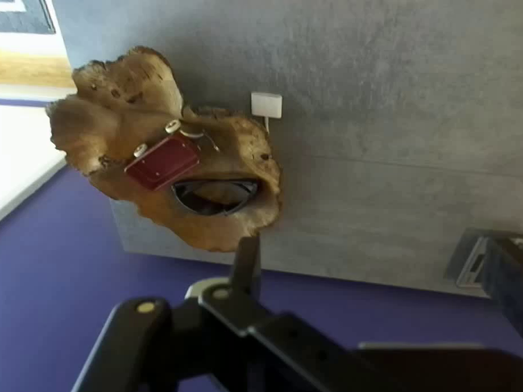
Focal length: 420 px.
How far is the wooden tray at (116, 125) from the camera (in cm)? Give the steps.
Real size ≈ 29.4 cm
Edge pixels: (75, 84), (273, 222)
Apparent size = √((273 - 75)² + (222 - 84)²) = 241 px
Depth = focal length · real size / apparent size = 420 · 29.4 / 241 = 51.2 cm
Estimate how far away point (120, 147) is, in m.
0.549
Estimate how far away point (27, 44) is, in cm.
117.6
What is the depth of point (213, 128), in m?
0.518
